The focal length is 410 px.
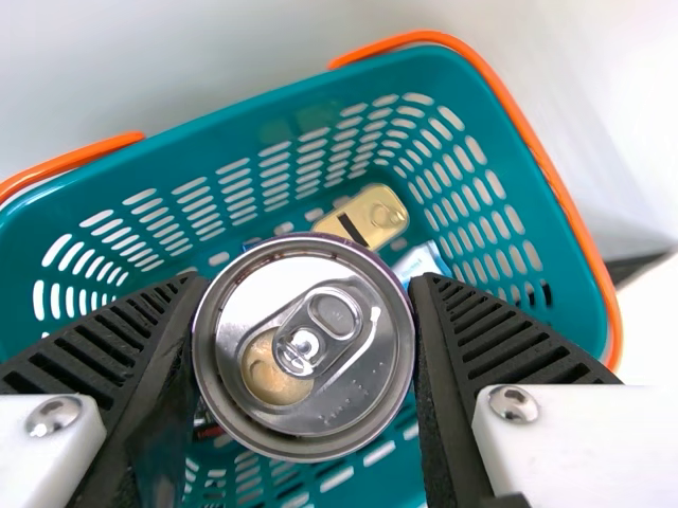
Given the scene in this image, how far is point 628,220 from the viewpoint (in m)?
0.417

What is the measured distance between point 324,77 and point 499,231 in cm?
20.9

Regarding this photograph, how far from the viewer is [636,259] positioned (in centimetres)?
39.3

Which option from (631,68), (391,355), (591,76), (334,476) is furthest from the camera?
(591,76)

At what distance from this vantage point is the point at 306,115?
284 mm

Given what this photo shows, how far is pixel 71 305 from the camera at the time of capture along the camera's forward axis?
300 millimetres

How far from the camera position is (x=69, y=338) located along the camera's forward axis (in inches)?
3.37

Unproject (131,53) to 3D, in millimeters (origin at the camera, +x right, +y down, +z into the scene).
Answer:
(-159, -149, 314)

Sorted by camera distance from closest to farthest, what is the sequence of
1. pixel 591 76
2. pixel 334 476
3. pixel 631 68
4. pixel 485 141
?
pixel 334 476 → pixel 485 141 → pixel 631 68 → pixel 591 76

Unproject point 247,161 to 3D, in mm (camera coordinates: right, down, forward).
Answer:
(-67, -63, 303)

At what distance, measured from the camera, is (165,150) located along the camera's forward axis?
0.793 feet

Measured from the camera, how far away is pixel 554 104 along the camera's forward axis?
0.439 metres

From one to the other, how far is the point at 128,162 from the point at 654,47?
41.0cm

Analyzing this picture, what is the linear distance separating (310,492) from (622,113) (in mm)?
419

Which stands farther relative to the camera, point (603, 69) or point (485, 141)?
point (603, 69)

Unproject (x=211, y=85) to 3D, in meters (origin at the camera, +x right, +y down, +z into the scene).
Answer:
(-0.110, -0.140, 0.355)

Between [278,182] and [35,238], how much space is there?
181 mm

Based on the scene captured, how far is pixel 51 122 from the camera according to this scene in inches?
12.76

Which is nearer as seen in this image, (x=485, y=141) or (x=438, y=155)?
(x=485, y=141)

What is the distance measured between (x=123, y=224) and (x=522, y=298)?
0.334 m

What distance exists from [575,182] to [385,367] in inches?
17.42

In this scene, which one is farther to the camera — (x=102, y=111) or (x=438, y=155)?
(x=438, y=155)

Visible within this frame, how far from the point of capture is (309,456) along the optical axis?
103 mm
